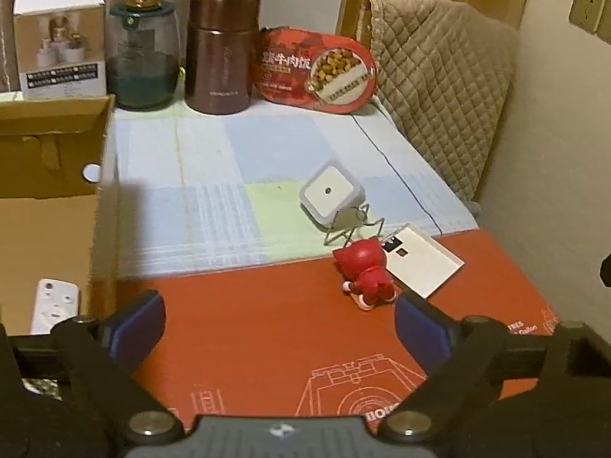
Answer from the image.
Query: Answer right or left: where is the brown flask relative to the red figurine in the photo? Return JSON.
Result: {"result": "left"}
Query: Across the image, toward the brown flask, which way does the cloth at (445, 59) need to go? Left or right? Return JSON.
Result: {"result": "left"}
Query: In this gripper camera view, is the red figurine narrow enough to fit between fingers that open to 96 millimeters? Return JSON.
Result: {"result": true}
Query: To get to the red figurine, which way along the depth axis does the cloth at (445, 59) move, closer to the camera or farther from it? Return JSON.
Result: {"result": "closer"}
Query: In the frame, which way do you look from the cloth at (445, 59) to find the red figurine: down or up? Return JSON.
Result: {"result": "down"}
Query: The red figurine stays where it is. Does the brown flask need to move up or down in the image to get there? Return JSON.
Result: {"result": "down"}
